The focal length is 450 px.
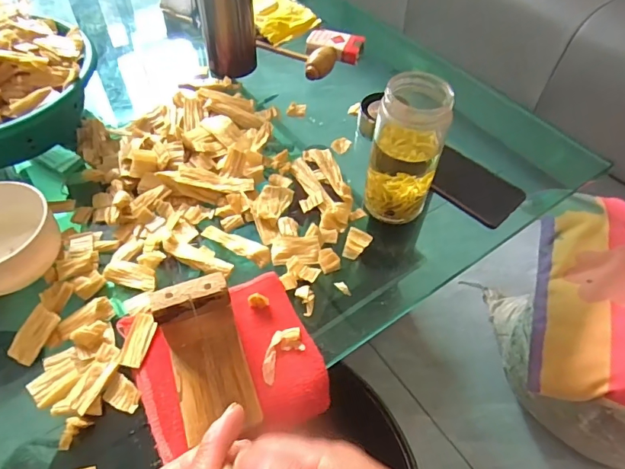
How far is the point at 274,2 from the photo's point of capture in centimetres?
72.8

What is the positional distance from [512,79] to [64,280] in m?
0.863

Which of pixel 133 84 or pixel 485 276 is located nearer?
pixel 485 276

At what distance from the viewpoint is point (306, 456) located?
0.780 ft

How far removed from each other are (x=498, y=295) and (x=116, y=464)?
802 millimetres

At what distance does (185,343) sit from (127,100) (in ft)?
3.317

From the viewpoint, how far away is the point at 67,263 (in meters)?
0.451

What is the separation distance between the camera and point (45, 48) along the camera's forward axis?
0.552 m

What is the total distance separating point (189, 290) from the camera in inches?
13.83

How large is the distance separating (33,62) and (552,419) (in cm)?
86.1

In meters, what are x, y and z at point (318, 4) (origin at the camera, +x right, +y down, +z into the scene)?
(0.011, -0.451, 0.874)

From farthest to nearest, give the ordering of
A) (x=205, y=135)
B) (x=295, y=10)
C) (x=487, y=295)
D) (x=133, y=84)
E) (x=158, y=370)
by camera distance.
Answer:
(x=133, y=84) > (x=487, y=295) > (x=295, y=10) > (x=205, y=135) > (x=158, y=370)

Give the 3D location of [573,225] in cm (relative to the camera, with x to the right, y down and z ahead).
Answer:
(35.4, -1.2, 60.5)

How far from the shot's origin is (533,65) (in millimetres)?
856

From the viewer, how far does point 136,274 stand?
447 millimetres

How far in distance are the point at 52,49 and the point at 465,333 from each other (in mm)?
839

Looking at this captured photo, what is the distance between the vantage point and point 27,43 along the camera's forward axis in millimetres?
549

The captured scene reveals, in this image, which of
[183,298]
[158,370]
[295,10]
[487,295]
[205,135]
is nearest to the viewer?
[183,298]

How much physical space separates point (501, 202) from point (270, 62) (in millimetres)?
711

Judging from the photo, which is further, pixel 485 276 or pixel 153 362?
pixel 485 276

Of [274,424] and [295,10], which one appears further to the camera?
[295,10]

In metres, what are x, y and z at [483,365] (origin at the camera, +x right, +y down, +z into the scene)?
(0.330, 0.252, 0.862)

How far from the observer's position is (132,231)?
1.595ft
